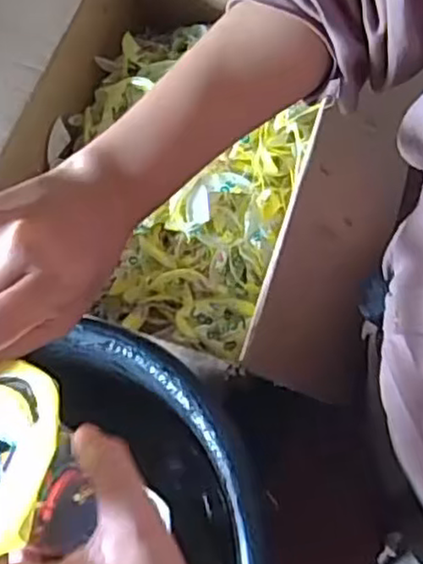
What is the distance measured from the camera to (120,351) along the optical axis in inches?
16.08

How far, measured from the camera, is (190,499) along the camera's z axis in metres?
0.64

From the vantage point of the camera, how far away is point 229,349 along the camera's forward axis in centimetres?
55.7

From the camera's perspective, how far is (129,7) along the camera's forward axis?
0.64m

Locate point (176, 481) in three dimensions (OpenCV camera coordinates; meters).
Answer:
(-0.029, 0.176, 0.648)

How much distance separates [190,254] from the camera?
0.60m

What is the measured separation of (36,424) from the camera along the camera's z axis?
0.28 m

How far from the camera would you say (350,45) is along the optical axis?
0.34 metres

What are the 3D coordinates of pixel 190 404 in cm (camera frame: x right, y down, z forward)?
(-1.0, 6.6, 39.1)

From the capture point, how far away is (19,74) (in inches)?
22.64

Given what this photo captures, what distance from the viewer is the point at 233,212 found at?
23.38 inches

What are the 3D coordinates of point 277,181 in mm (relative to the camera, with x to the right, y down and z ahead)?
(60, -92, 600)

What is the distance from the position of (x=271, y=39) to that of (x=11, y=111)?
0.31 metres
